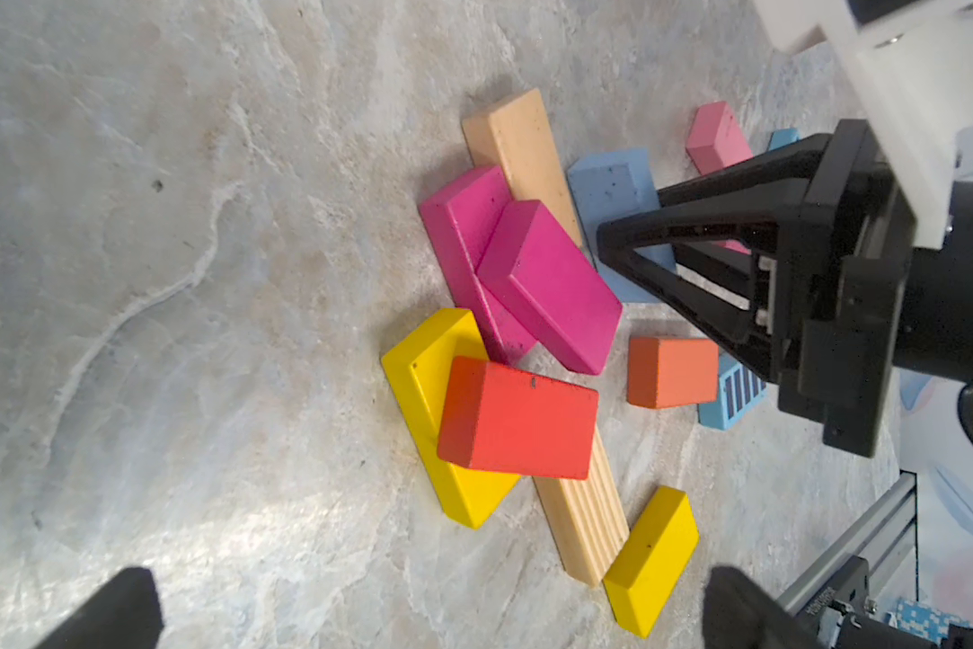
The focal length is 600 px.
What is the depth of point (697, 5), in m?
0.326
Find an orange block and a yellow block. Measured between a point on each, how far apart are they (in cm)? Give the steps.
Orange block: pixel (670, 370), depth ≈ 27.5 cm
Yellow block: pixel (658, 550), depth ≈ 26.9 cm
Gap in the image plane ≈ 7.4 cm
Depth gap = 27.5 - 26.9 = 0.6 cm
Total distance = sqrt(gap in the image plane^2 + depth gap^2) = sqrt(7.4^2 + 0.6^2) = 7.4 cm
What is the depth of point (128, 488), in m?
0.141
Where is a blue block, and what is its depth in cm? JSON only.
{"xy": [610, 180], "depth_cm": 24.1}
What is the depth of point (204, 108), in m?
0.153
